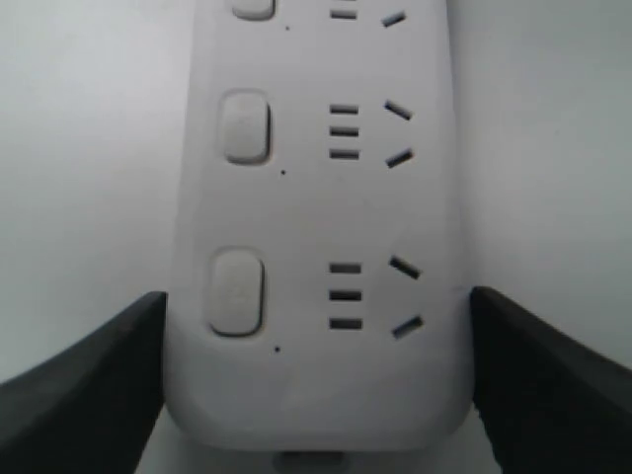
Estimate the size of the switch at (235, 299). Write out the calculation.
Real size ≈ 1.8 cm
Edge pixels: (233, 336), (239, 250)
Apparent size = √((239 - 233)² + (336 - 250)²) = 86 px
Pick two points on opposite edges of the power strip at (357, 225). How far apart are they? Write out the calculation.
Real size ≈ 6.6 cm
Edge pixels: (177, 225), (459, 225)
Apparent size = 459 - 177 = 282 px
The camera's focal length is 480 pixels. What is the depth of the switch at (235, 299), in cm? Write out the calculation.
Depth = focal length · real size / apparent size = 480 · 1.8 / 86 = 10.0 cm
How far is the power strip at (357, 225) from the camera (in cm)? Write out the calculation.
Depth = focal length · real size / apparent size = 480 · 6.6 / 282 = 11.2 cm
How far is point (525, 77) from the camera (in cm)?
16.4
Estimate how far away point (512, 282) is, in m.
0.14
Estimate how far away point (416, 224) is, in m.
0.11
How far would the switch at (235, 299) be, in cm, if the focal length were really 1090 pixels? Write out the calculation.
Depth = focal length · real size / apparent size = 1090 · 1.8 / 86 = 22.8 cm
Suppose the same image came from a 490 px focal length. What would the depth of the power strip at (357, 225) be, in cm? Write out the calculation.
Depth = focal length · real size / apparent size = 490 · 6.6 / 282 = 11.5 cm
